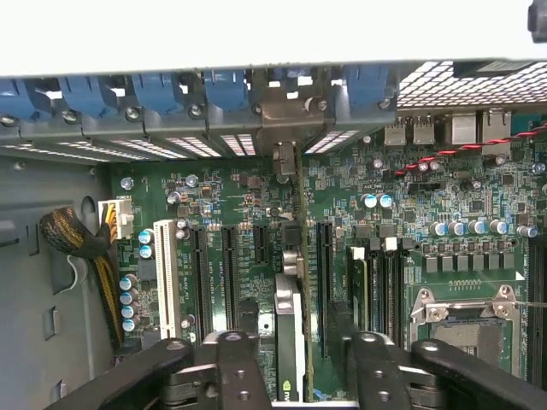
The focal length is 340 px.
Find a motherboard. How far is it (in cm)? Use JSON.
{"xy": [420, 248], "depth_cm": 22.4}
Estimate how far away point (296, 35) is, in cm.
6.7
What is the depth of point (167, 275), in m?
0.210
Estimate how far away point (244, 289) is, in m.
0.223
